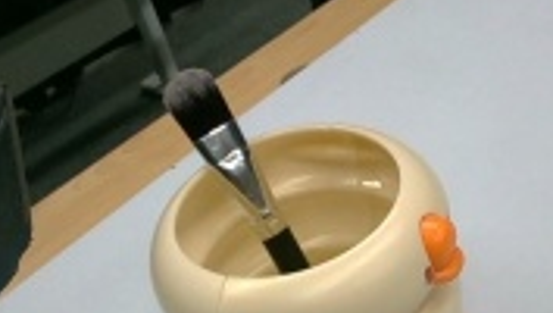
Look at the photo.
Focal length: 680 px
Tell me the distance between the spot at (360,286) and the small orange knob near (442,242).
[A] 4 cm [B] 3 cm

[B]

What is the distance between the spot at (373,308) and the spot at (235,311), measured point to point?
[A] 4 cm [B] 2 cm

[A]

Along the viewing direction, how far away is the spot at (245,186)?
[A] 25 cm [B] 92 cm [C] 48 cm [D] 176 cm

[A]

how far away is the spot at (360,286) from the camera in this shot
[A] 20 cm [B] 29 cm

[A]

